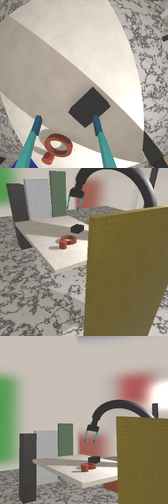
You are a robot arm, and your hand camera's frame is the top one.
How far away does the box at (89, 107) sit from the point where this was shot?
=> 245mm
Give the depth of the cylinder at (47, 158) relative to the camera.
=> 288mm
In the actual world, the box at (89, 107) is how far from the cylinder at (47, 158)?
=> 285mm
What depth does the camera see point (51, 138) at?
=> 288mm
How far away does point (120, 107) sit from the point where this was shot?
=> 285mm
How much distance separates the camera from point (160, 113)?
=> 1157mm
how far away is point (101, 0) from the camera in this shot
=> 246mm
